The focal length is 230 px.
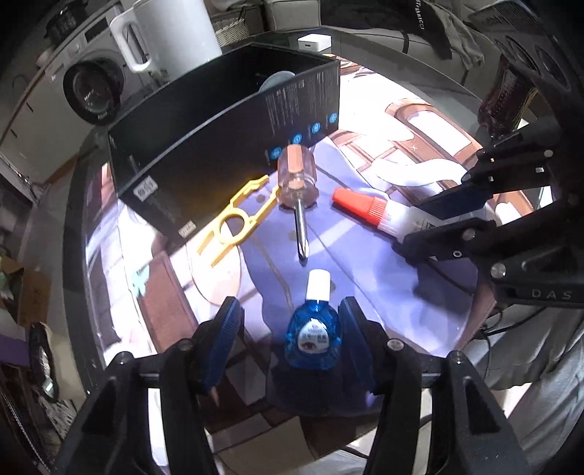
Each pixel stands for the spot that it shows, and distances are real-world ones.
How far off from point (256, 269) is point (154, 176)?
0.278 feet

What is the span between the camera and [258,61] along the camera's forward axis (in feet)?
0.601

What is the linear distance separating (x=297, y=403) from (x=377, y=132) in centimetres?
22.7

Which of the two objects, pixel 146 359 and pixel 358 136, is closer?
pixel 146 359

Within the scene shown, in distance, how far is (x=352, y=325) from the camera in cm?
9.3

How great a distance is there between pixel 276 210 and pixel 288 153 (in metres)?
0.041

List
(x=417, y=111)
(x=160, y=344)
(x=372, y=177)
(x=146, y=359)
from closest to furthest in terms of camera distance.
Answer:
(x=146, y=359) < (x=160, y=344) < (x=372, y=177) < (x=417, y=111)

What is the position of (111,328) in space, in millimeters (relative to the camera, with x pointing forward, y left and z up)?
(135, 152, -72)

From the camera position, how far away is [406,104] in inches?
7.90

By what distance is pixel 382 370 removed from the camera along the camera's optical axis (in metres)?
0.064

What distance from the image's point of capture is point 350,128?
188 mm

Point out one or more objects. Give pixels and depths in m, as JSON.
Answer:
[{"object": "printed mat", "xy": [365, 263], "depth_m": 0.137}, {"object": "blue eye-drop bottle", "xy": [314, 337], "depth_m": 0.107}, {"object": "screwdriver", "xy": [298, 190], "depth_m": 0.138}, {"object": "black box", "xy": [226, 145], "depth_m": 0.122}]

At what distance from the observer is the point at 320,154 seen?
0.579 ft

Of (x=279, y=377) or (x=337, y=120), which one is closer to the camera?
(x=279, y=377)

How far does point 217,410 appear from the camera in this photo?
0.108 metres

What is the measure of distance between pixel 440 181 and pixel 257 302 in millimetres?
174

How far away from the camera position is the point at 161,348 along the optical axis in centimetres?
12.7

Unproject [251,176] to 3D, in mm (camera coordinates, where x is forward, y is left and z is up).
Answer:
(158, 29, 49)
